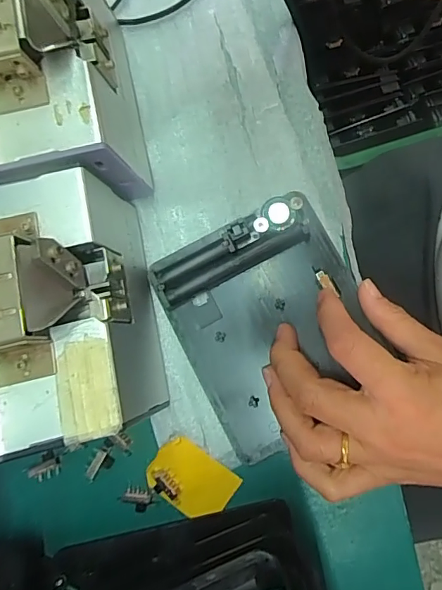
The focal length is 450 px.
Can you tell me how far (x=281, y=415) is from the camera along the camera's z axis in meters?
0.26

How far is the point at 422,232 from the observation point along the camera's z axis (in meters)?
0.40

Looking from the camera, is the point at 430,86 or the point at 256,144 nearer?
the point at 256,144

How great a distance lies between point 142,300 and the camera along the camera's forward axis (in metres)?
0.29

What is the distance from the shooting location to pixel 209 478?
283 millimetres

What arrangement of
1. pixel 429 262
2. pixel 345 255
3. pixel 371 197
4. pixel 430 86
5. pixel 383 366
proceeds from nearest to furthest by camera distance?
pixel 383 366 < pixel 345 255 < pixel 429 262 < pixel 371 197 < pixel 430 86

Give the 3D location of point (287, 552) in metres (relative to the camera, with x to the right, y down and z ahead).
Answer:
(0.033, 0.111, 0.213)

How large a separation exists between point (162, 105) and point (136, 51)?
50 millimetres

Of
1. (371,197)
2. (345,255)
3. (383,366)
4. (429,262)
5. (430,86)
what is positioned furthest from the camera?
(430,86)

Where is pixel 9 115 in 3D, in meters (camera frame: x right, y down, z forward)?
(-0.097, -0.090, 0.235)

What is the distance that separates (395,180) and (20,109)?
0.34m

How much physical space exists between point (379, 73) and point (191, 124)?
15.38 inches

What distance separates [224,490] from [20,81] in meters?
0.24

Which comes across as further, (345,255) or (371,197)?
(371,197)

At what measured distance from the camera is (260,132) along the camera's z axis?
0.29 meters

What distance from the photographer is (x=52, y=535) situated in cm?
29.6

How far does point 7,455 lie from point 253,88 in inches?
9.48

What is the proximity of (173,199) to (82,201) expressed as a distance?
82mm

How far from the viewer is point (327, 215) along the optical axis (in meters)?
0.28

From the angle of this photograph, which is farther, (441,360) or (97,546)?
(97,546)

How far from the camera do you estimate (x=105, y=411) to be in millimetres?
215

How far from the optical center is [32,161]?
0.762 feet

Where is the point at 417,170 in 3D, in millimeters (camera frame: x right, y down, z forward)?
(206, -133, 430)
